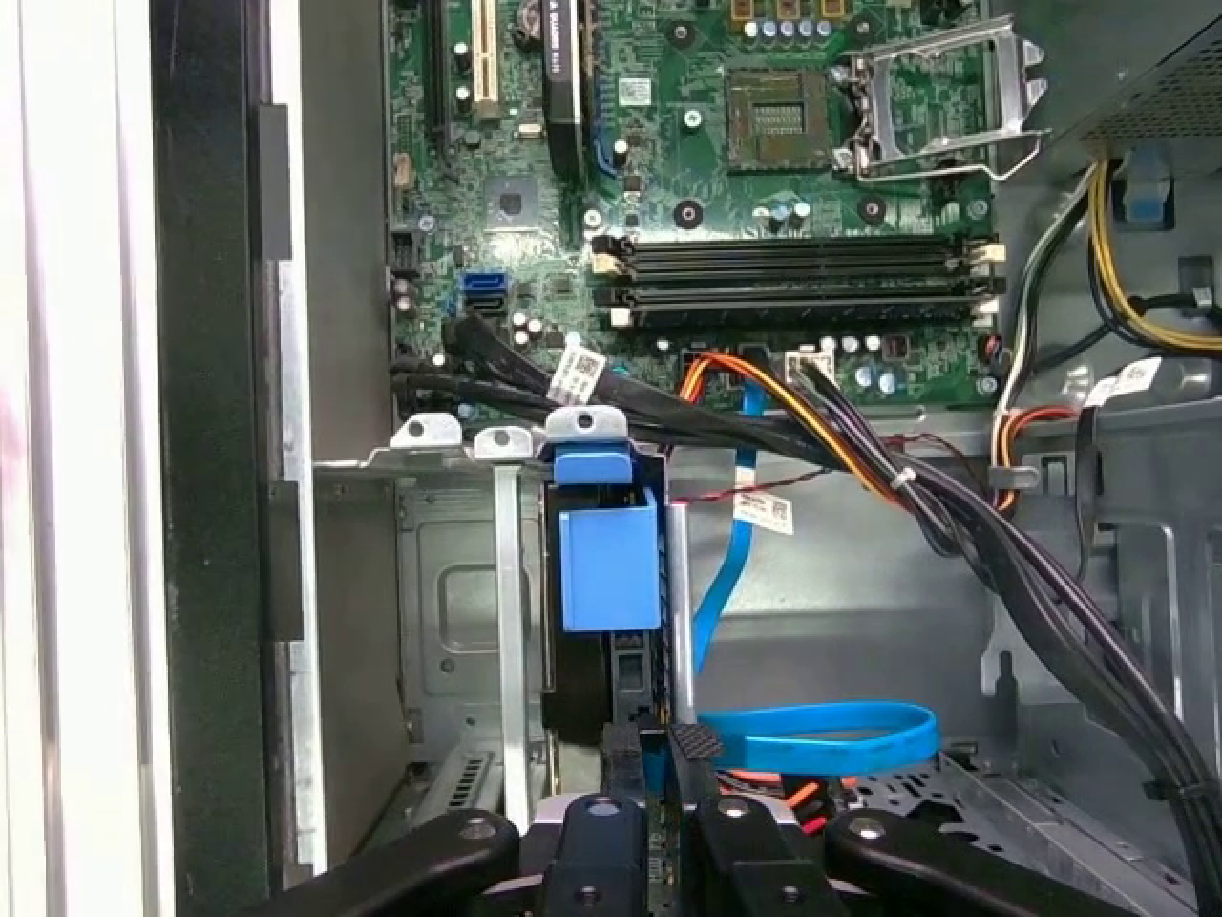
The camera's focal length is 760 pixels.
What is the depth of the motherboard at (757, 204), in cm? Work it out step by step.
Real span: about 24.5 cm
Opposite edges: (390, 204), (991, 204)
Span in the image = 991 - 390 = 601 px
Distance = focal length * real span / span in the image = 760 * 24.5 / 601 = 31.0 cm
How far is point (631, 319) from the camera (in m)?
0.288
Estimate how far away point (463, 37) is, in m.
0.301
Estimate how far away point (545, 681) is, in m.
0.167
